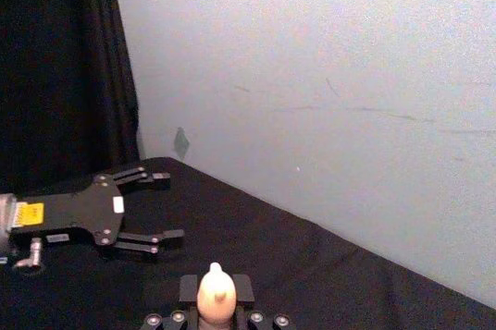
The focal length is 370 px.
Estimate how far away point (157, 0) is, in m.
0.727
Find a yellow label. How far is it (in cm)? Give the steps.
Position in the image: (30, 214)
Edge pixels: (18, 215), (43, 213)
Apparent span = √((43 - 18)² + (215 - 213)²) = 25 px
Physical span ≈ 2.1 cm
Depth = focal length · physical span / apparent span = 370 · 2.1 / 25 = 31.1 cm
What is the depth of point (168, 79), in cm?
77.8
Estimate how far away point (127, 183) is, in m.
0.370
